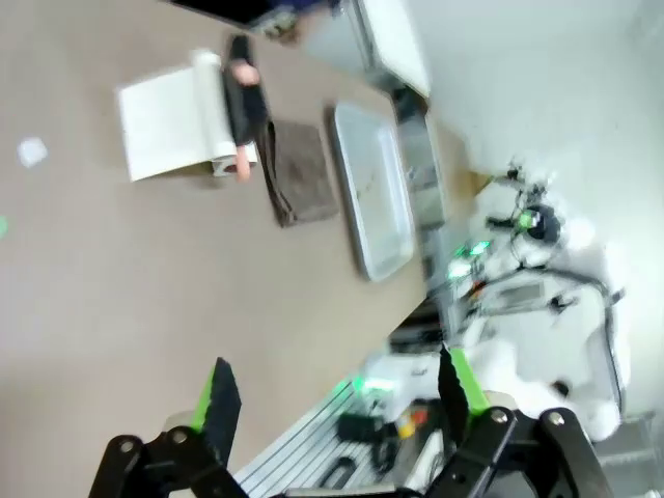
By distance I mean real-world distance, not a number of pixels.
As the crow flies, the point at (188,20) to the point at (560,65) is 364.4 cm.
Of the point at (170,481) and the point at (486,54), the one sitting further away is the point at (486,54).
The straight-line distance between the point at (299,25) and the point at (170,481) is 85.8 cm.
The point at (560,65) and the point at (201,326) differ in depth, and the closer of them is the point at (201,326).
